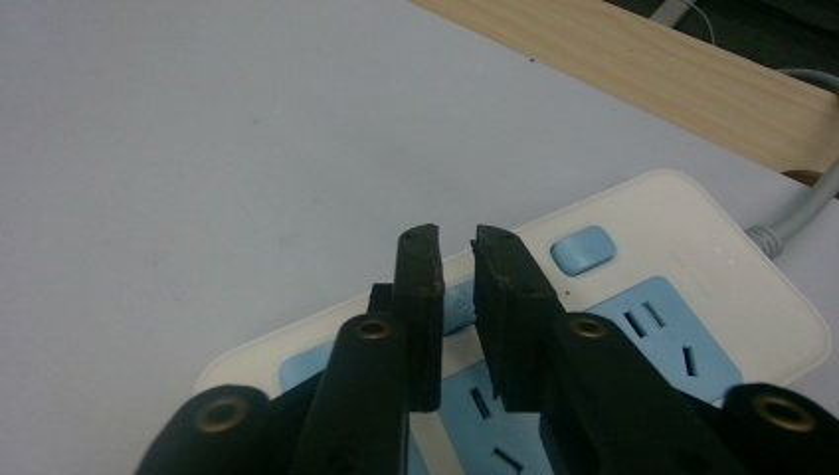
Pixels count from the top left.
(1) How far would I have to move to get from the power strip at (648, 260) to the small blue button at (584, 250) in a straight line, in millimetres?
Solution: Approximately 19 mm.
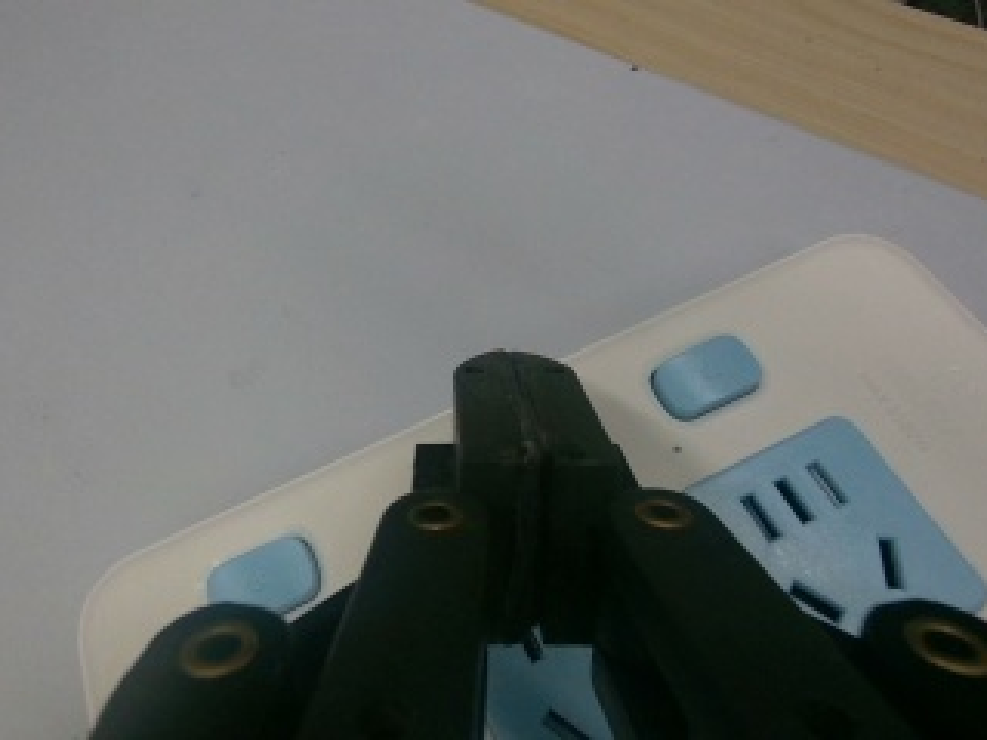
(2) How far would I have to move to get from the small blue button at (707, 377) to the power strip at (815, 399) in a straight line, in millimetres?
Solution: Approximately 19 mm.
